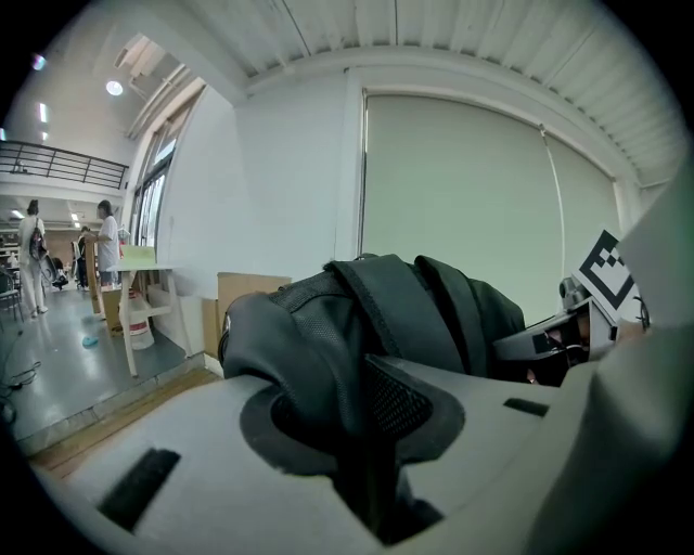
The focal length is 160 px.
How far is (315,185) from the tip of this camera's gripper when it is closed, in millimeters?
990

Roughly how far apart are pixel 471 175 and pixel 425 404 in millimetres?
1396

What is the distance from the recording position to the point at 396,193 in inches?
38.85

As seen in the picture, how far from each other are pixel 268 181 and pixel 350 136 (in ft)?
1.975

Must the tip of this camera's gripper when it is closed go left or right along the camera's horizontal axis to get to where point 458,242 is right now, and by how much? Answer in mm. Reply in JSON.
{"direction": "right", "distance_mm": 710}

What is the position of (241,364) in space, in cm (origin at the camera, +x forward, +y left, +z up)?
(6.9, 5.5, -4.5)

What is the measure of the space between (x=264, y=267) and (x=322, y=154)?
2.611ft

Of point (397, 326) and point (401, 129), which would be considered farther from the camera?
point (401, 129)

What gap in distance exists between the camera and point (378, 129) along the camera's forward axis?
95.6 centimetres

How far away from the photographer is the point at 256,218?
0.964 metres

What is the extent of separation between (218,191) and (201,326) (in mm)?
1138

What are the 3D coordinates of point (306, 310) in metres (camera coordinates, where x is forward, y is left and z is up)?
(0.096, 0.026, -0.021)

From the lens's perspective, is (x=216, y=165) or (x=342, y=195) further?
(x=216, y=165)

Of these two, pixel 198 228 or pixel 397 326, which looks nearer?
pixel 397 326

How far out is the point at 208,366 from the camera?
1.012 metres

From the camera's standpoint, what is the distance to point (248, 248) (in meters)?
0.990

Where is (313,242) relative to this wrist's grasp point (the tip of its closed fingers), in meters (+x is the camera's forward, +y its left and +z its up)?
(0.794, 0.206, 0.250)

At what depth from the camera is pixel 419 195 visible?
96.3 cm

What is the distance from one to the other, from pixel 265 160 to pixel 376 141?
80.4 cm

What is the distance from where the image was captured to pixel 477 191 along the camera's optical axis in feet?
2.888

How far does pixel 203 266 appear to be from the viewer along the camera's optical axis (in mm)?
1094

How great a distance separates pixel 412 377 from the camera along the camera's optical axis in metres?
0.068

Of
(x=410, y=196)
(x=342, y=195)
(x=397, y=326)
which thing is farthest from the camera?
(x=410, y=196)

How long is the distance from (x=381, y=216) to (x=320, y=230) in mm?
414

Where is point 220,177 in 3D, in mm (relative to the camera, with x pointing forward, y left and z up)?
(1012, 1050, 820)

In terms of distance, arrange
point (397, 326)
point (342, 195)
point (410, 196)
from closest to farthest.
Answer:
point (397, 326), point (342, 195), point (410, 196)

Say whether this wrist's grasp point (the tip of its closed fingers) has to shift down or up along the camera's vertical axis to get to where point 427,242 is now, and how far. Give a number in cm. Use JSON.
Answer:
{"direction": "up", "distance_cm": 27.7}
